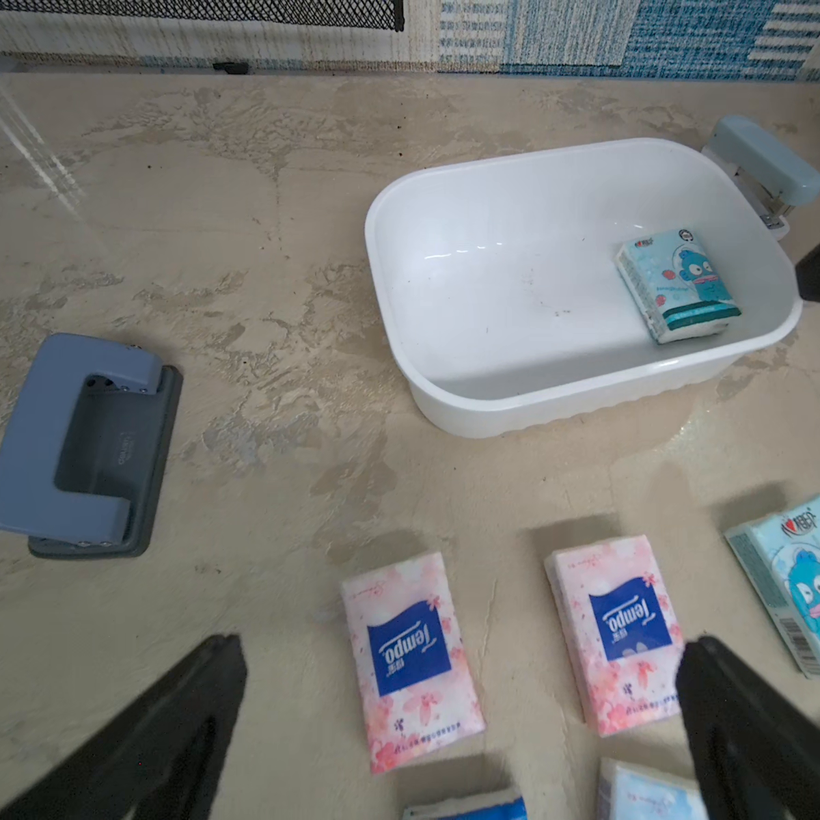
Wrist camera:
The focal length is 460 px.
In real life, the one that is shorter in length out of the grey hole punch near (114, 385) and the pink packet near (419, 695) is the pink packet.
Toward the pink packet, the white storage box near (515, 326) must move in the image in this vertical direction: down.
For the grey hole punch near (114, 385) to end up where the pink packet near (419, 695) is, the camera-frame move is 18cm right, 12cm down and 6cm back.
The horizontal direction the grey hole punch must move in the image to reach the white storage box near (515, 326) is right.
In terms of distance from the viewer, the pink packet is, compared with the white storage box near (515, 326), closer.
